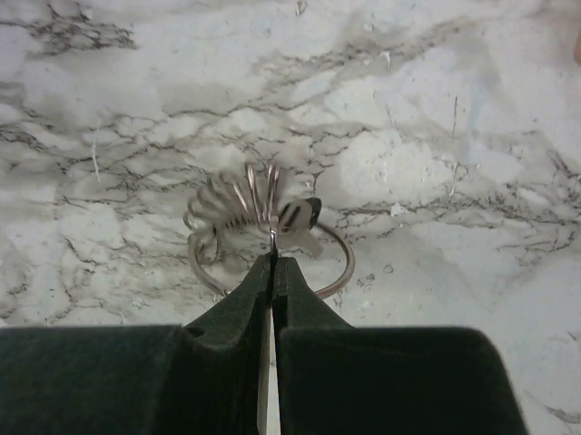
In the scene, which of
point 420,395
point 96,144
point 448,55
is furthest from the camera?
point 96,144

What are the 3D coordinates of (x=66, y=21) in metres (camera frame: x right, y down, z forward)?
(-0.140, -0.123, 0.220)

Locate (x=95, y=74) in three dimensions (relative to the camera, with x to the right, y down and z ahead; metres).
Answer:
(-0.123, -0.091, 0.222)

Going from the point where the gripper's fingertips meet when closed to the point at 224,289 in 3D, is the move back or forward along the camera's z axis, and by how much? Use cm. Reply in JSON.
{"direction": "forward", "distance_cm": 8.1}

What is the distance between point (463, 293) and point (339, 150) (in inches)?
4.58

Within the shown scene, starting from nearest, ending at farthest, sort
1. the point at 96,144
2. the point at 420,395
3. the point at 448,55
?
the point at 420,395 < the point at 448,55 < the point at 96,144

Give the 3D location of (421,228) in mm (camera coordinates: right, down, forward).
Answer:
(79, 6, 217)

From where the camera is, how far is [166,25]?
216 millimetres

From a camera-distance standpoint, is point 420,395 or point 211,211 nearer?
point 420,395

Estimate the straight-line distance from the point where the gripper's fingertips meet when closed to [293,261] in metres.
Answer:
0.016

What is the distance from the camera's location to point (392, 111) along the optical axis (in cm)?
21.1

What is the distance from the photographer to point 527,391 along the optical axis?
0.222 meters

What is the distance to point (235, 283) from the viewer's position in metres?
0.229

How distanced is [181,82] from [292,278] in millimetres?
162

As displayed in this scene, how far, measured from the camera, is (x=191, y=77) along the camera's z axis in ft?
0.714

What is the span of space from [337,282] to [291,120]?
10.3 cm

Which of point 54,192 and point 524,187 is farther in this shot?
point 54,192

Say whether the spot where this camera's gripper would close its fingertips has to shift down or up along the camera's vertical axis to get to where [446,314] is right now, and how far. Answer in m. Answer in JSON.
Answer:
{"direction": "down", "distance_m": 0.041}

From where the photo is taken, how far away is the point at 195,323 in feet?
0.268

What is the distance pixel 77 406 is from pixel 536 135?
0.247 m

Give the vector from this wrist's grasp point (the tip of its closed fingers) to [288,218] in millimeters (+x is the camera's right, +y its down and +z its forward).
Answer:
(4, -18, 65)

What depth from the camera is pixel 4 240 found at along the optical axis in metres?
0.238

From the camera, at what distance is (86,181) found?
230 mm

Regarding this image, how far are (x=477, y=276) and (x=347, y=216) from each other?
3.45 inches

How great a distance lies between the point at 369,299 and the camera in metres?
0.224

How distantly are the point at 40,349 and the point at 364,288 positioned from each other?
205 mm
